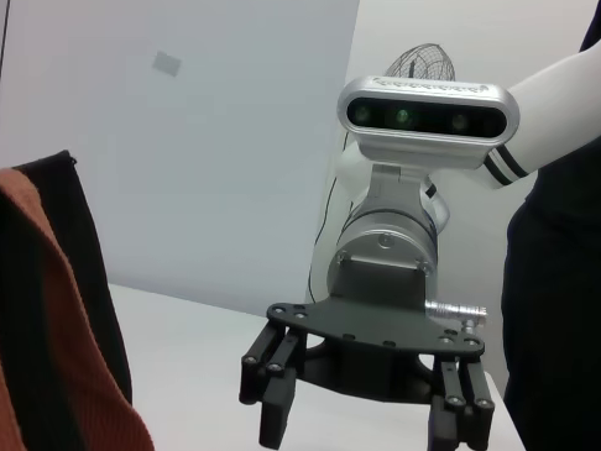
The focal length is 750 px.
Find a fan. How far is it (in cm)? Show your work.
Pixel: (426, 61)
Opposite edges: (397, 59), (451, 63)
Span in the image = sqrt((451 - 397)^2 + (63 - 59)^2) = 54 px
Real span ≈ 13.4 cm
Depth = focal length * real span / span in the image = 750 * 13.4 / 54 = 186.1 cm
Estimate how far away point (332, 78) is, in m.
0.85
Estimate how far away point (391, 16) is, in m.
1.90
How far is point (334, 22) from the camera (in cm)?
84.0
